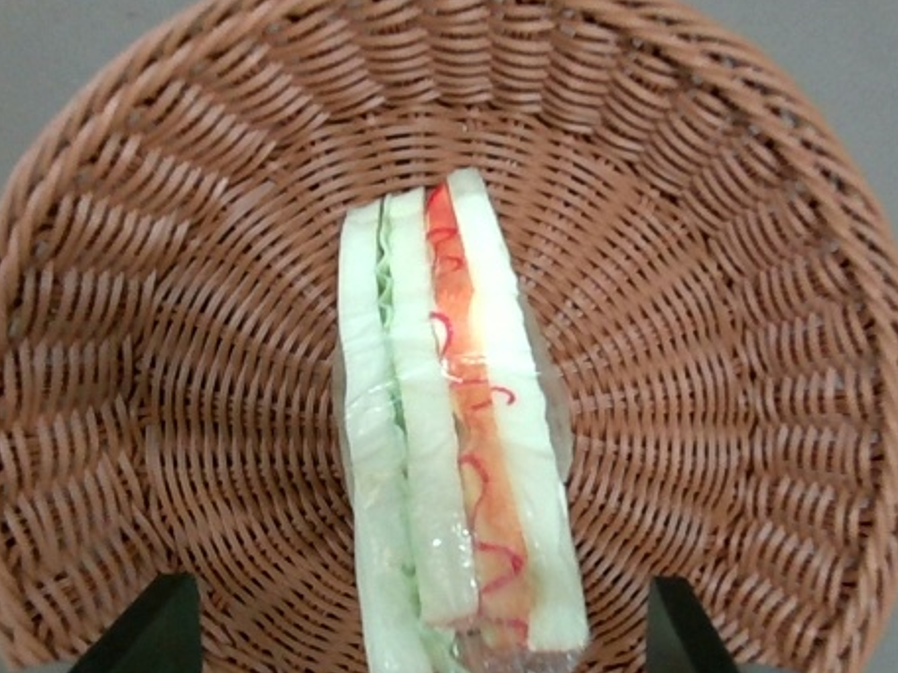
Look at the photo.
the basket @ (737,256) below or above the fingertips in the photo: above
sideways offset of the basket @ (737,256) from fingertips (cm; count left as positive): -9.9
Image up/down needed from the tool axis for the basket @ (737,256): up
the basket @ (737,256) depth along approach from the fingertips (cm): 10.9
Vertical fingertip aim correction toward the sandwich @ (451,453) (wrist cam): up
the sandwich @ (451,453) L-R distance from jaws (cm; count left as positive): -0.4
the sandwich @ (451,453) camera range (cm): 17.5
